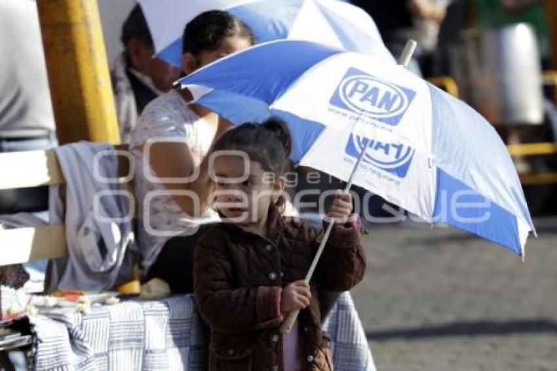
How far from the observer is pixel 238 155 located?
759 centimetres

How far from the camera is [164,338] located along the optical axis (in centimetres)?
816

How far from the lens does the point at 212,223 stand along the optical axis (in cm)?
888

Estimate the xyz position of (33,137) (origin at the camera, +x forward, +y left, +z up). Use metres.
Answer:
(11.00, 1.04, 0.20)

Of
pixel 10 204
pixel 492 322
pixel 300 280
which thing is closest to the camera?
pixel 300 280

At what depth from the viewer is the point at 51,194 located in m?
8.91

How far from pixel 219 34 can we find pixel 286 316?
166 centimetres

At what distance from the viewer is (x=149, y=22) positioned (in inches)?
403

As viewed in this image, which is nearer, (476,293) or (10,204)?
(10,204)

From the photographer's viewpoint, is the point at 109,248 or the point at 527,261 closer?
the point at 109,248

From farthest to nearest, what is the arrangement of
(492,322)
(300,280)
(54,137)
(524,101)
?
(524,101)
(492,322)
(54,137)
(300,280)

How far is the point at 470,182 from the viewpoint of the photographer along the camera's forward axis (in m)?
7.50

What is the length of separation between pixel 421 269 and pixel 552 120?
4967 millimetres

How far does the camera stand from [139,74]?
11.9 meters

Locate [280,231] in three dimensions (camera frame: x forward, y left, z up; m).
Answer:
(7.80, 0.00, -0.14)

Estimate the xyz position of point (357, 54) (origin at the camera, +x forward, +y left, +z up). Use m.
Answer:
(8.04, -0.25, 0.41)

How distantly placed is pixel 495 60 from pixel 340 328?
1391 centimetres

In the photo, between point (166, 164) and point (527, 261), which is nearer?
point (166, 164)

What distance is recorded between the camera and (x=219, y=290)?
298 inches

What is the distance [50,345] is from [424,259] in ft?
37.2

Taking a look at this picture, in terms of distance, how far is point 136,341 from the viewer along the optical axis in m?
8.02

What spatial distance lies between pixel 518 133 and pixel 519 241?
14.9m

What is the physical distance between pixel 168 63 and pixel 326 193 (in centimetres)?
85
